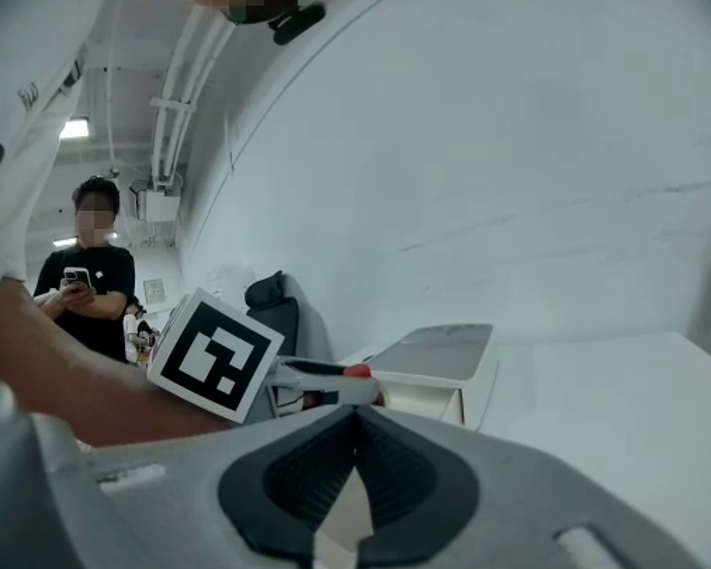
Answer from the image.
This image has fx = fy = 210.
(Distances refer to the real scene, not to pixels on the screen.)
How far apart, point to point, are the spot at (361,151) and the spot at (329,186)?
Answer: 0.19 m.
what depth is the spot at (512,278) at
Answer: 0.45 m.
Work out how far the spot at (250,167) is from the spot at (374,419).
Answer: 1.58 m.
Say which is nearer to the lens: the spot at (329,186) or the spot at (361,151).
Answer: The spot at (361,151).
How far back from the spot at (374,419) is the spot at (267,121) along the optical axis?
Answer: 0.97 m.
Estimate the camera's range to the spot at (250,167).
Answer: 1.23 m.
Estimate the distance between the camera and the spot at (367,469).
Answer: 0.08 m.
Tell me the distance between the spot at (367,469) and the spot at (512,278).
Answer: 0.54 m.
